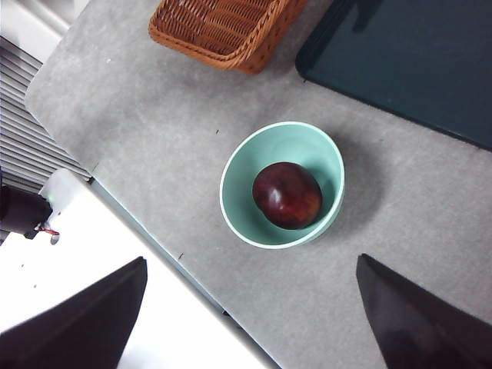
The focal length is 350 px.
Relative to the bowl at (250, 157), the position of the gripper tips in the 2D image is lower.
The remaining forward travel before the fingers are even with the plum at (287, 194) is 17.2 cm.
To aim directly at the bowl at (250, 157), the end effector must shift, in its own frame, down.
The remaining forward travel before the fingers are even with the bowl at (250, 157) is 23.8 cm.
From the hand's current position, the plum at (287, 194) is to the right.
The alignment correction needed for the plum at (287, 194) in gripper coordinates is 3.0 cm to the right and 4.6 cm down.
